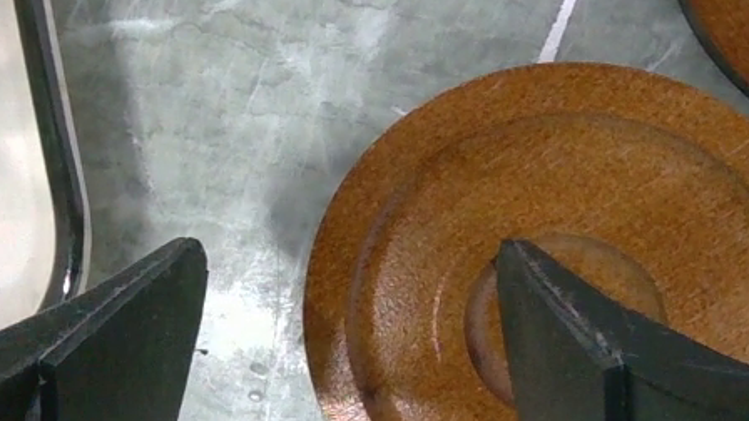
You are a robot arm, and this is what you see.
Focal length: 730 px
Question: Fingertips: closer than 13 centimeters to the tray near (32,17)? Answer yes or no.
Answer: yes

